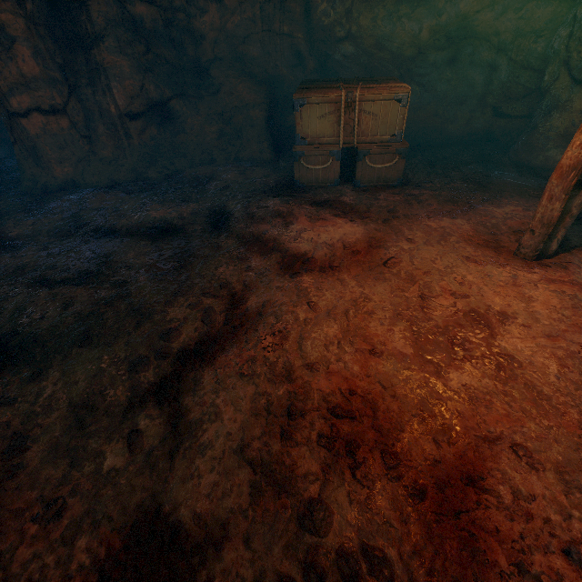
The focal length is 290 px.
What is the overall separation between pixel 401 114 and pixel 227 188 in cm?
381

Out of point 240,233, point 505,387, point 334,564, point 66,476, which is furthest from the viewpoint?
point 240,233

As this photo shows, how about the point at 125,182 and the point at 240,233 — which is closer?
the point at 240,233

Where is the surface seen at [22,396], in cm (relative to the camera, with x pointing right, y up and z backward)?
(-250, -98, -270)

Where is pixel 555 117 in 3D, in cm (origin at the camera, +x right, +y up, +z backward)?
(548, 359, -603)

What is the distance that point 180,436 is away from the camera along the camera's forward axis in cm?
244

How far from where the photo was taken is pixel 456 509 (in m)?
1.97

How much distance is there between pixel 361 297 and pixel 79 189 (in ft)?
24.3

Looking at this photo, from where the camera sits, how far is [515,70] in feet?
22.0

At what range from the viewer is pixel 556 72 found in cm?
595

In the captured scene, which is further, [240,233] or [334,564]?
[240,233]

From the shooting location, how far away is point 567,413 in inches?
94.5

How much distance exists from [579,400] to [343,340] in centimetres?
203

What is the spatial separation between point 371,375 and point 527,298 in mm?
2185

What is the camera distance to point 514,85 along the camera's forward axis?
22.5 feet

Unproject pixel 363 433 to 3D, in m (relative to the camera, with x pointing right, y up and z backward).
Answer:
(0.58, -1.13, -2.32)

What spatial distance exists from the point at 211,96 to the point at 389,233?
6671mm

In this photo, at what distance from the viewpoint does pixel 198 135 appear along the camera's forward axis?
26.1ft

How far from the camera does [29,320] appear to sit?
3.47 metres

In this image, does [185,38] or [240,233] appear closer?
[240,233]

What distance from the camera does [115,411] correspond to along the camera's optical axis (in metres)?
2.62

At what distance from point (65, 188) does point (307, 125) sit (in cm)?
602

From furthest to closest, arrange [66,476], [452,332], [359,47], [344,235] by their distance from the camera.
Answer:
[359,47] > [344,235] > [452,332] > [66,476]
